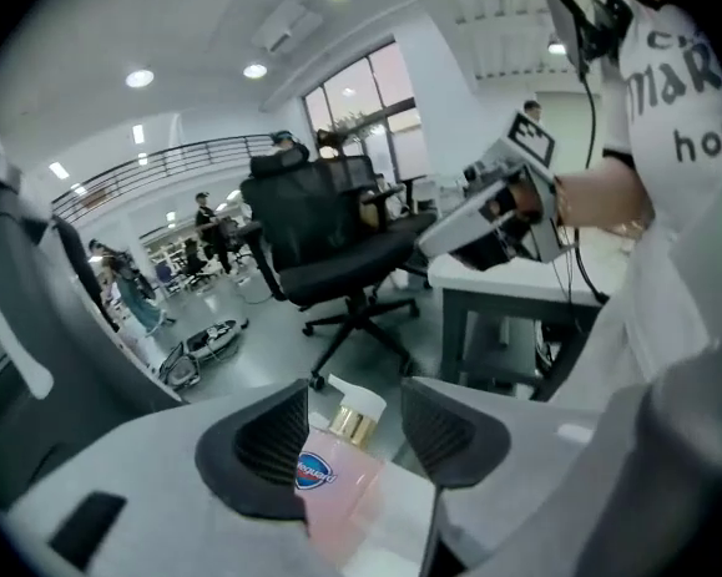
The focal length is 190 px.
1. Is the camera more than 600 centimeters away from the point at 458,131?
A) No B) Yes
A) No
2. Compute the depth of the point at 405,399 in camera coordinates.
A) 5.0 centimeters B) 9.3 centimeters
B) 9.3 centimeters
3. Tell me which of the point at 458,163 and the point at 321,320 is more distant from the lens.
A) the point at 458,163 B) the point at 321,320
A) the point at 458,163
4. what is distance of the point at 299,188 to the camera
A) 93.9 centimeters B) 43.8 centimeters C) 64.1 centimeters
A) 93.9 centimeters
5. Estimate how far the point at 458,163 lies from the point at 321,320 in the physical scene.
A) 843.0 centimeters B) 451.6 centimeters
B) 451.6 centimeters
6. Is the point at 211,362 nearer the camera than the point at 452,146, or is it the reverse?
A) the point at 211,362 B) the point at 452,146
A) the point at 211,362
